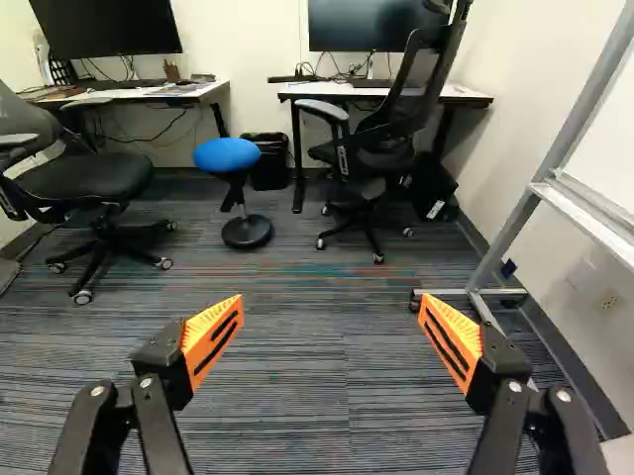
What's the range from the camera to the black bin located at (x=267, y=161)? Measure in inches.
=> 76.3 inches
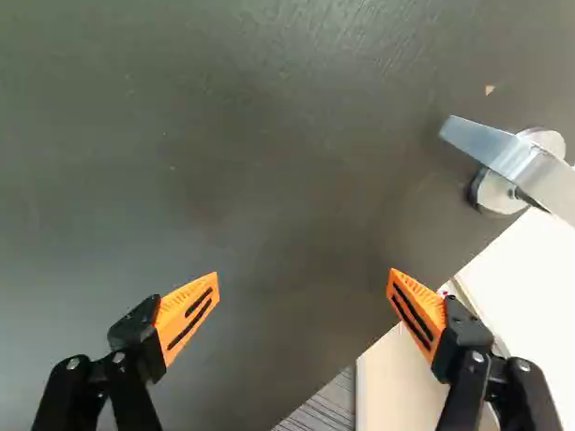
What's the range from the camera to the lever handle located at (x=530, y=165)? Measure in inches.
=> 4.3 inches
